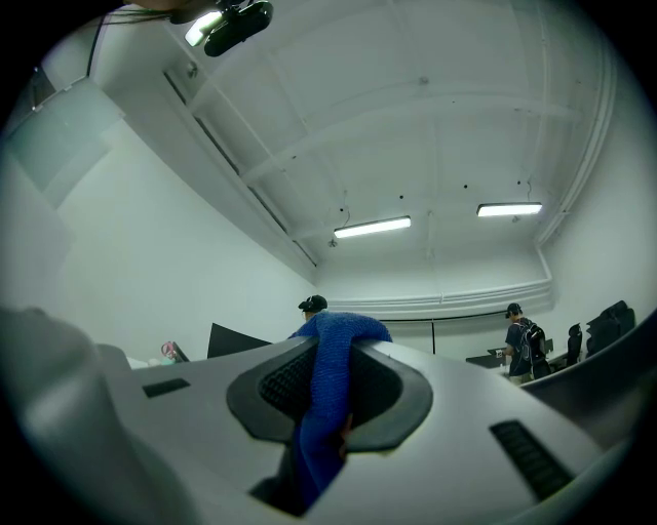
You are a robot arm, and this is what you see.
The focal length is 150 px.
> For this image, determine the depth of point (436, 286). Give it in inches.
102.3 inches from the camera.
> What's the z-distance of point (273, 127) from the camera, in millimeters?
About 1647 millimeters from the camera.
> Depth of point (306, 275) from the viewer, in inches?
Close to 146.8 inches.
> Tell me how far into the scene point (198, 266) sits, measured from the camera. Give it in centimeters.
146.6 centimeters from the camera.
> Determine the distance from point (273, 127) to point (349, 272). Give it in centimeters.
Around 309.6 centimeters, point to point.
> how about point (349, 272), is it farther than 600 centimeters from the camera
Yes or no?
No
